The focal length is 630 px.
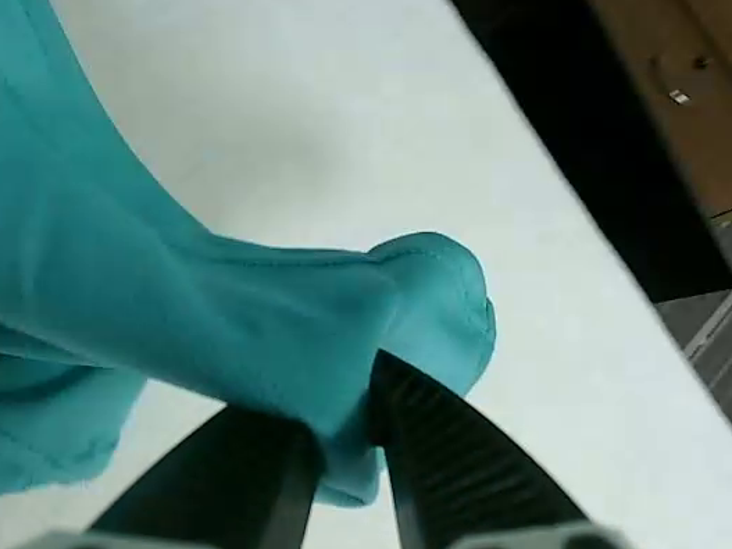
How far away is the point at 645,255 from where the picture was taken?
1146 millimetres

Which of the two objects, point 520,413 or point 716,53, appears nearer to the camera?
point 520,413

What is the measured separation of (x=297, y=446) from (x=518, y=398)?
0.234 meters

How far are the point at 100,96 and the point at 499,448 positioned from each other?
25.6cm

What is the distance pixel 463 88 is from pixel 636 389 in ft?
0.630

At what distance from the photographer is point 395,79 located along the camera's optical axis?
0.339 metres

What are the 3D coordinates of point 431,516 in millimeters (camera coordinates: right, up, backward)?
(9, -32, -85)

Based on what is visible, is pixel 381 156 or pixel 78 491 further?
pixel 381 156

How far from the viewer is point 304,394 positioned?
4.70 inches

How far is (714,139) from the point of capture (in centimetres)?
114.3

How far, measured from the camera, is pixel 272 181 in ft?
0.986

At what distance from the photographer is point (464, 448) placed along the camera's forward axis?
0.329ft

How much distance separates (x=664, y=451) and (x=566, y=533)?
0.995ft

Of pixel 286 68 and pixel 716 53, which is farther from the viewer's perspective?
pixel 716 53

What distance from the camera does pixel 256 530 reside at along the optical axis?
83mm

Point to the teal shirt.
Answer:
(118, 288)

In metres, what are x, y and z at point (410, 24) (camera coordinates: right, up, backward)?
(0.025, 0.141, -0.353)

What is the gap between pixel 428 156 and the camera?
334 millimetres
